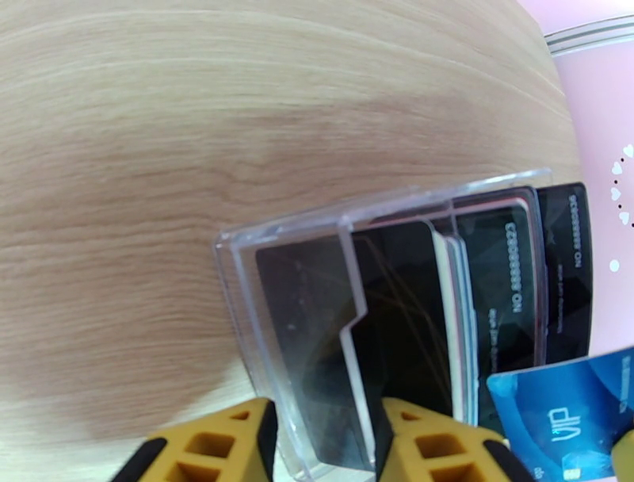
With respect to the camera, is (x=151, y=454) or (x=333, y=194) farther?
(x=333, y=194)

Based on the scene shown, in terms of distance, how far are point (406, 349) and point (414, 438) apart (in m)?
0.024

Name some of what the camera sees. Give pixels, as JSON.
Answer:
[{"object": "clear slotted stand", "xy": [318, 262]}, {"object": "teal-blue VIP card", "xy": [563, 416]}]

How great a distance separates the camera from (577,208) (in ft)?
0.306

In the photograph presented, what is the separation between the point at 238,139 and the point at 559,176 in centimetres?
35.5

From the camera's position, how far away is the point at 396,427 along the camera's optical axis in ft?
0.231

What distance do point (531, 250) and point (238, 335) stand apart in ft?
0.312

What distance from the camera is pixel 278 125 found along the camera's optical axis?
11.4 centimetres

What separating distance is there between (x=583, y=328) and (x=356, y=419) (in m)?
0.099

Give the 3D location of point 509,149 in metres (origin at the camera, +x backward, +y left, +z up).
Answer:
(-0.214, -0.145, 0.074)

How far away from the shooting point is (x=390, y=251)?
78mm

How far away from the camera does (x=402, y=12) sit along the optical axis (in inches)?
6.13

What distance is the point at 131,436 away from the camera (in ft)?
0.271

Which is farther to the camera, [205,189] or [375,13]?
[375,13]

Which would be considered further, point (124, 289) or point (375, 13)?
point (375, 13)

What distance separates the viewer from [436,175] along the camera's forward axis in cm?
16.0

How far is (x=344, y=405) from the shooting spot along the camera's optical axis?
9.7 cm

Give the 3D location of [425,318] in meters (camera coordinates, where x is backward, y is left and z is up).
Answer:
(-0.077, -0.026, -0.017)
